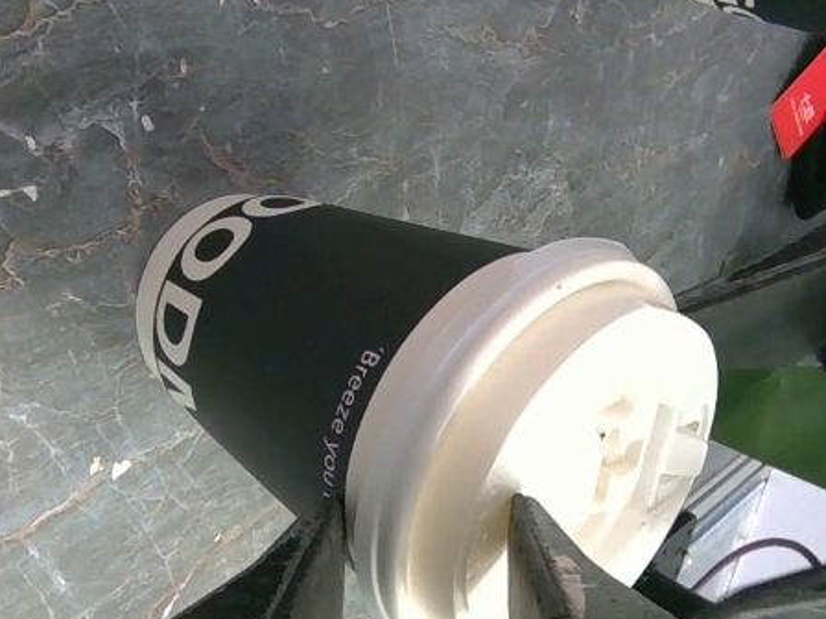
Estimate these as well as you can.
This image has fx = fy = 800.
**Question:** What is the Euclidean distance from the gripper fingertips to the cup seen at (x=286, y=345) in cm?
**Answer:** 4.2 cm.

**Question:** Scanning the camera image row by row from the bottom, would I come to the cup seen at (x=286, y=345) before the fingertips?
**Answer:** No.

